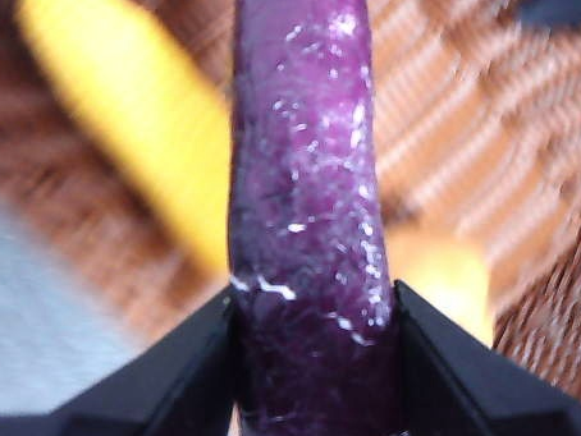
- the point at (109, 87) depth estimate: 234 mm
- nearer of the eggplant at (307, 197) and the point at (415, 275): the eggplant at (307, 197)
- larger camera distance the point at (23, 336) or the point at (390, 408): the point at (23, 336)
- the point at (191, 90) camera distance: 244 mm
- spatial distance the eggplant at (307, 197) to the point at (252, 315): 23 mm
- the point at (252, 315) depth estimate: 104 mm
